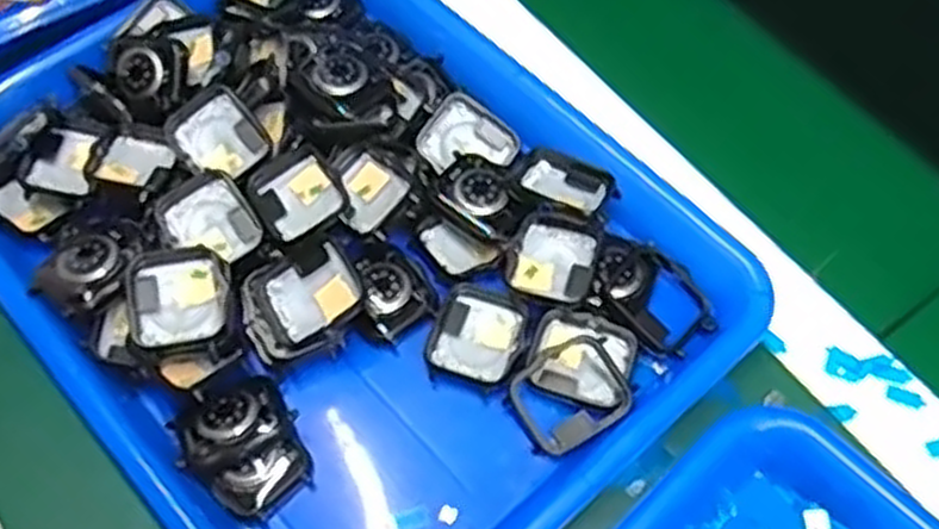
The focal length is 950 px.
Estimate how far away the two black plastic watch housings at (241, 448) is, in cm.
37.6
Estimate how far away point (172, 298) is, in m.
0.379
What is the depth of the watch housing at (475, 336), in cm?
40.8
